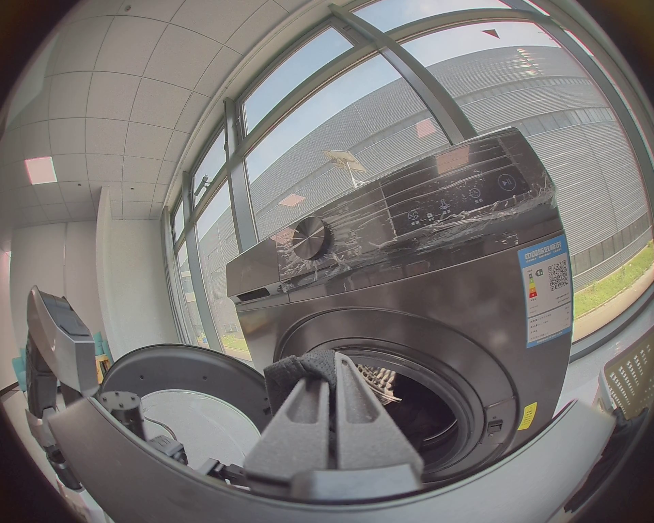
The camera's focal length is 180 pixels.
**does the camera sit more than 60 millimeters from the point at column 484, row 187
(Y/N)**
Y

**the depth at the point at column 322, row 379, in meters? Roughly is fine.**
Roughly 0.06 meters from the viewpoint.

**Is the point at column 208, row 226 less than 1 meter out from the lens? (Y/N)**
N

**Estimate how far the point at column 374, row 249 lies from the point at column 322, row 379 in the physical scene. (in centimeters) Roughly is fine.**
Looks like 15 centimeters.

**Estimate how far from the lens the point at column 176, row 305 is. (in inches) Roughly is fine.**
Estimated at 94 inches.

